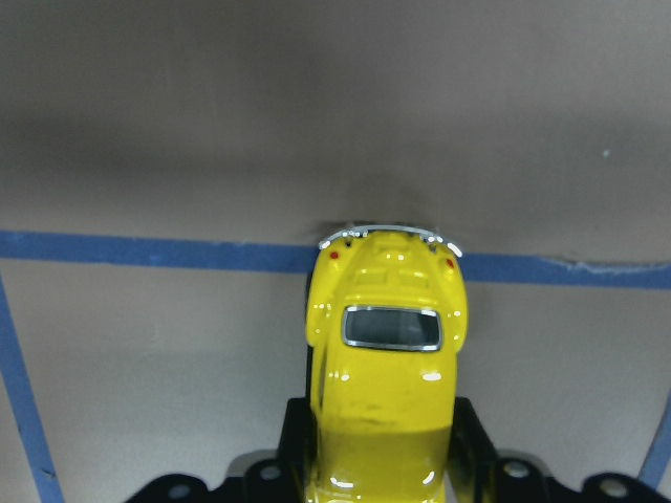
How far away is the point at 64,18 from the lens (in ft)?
0.428

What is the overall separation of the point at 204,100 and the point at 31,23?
50 millimetres

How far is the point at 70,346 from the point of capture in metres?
0.175

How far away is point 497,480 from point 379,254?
2.46 inches

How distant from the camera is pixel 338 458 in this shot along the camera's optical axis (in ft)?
0.428

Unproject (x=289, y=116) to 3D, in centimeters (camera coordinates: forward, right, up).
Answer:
(14.0, -1.4, 3.9)

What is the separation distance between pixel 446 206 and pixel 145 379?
126 mm

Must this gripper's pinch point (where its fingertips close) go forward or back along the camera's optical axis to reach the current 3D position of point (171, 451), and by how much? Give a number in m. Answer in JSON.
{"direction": "forward", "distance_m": 0.034}

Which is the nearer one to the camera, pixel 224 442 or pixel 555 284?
pixel 555 284

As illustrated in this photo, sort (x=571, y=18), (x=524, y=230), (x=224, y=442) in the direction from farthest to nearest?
(x=224, y=442) → (x=524, y=230) → (x=571, y=18)

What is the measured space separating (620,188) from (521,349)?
0.205ft

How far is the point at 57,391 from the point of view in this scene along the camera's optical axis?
184mm

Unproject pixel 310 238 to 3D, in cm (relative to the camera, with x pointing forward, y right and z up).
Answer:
(15.5, -0.9, 0.4)

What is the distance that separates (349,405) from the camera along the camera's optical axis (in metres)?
0.129

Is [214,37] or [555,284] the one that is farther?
[555,284]

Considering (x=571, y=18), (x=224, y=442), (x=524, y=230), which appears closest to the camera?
(x=571, y=18)

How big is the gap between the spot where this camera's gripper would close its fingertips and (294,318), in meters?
0.045

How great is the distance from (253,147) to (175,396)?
0.101m

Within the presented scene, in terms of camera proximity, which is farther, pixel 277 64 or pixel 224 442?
pixel 224 442

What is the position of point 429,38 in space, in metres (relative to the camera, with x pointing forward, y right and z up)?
(0.130, 0.024, 0.057)

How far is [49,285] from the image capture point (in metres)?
0.165

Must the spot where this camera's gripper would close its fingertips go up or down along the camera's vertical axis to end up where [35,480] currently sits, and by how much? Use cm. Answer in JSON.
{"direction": "down", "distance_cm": 3.9}

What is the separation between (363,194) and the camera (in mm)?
148

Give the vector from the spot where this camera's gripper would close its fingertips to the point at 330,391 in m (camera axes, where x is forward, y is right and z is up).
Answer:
(-0.030, -0.014, 0.021)

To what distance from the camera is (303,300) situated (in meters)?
0.164

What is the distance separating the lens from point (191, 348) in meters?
0.174

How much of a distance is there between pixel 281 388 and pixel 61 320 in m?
0.081
